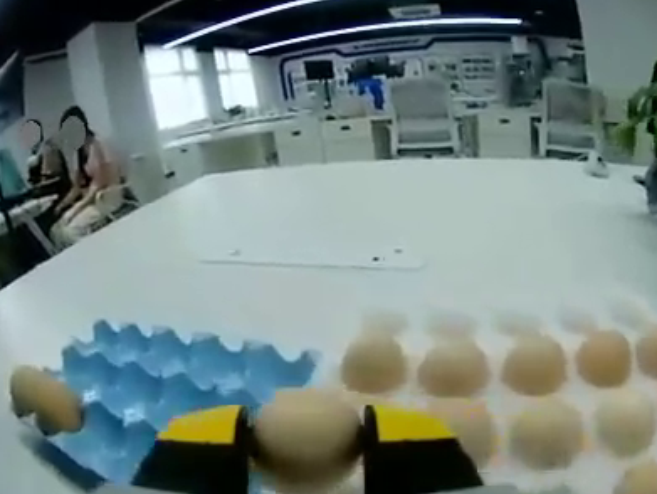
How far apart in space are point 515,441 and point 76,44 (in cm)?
501.9

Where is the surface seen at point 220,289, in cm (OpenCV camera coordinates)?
(-12.9, 5.2, 40.8)

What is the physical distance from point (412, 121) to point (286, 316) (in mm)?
2281

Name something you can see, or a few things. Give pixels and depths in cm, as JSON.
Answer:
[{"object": "egg", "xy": [306, 441], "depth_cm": 9.5}]

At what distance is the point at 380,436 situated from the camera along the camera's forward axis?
8.5 centimetres

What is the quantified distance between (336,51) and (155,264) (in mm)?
6733

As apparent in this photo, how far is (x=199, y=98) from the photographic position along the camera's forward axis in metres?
5.54

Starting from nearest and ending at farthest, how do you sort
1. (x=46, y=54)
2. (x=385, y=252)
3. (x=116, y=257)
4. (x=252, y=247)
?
(x=385, y=252) → (x=252, y=247) → (x=116, y=257) → (x=46, y=54)

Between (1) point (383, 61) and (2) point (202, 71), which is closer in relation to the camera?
(1) point (383, 61)

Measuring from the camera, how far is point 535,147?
215.6 cm

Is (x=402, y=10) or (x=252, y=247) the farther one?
(x=402, y=10)

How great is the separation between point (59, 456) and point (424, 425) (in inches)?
10.79

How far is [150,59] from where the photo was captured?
4.50m

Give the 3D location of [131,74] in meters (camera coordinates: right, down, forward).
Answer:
(-2.471, -2.203, 3.587)

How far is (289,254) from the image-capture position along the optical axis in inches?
18.62

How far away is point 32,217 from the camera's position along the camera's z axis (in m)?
1.59

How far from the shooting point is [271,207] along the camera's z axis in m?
0.68

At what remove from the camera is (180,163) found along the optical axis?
310.9cm
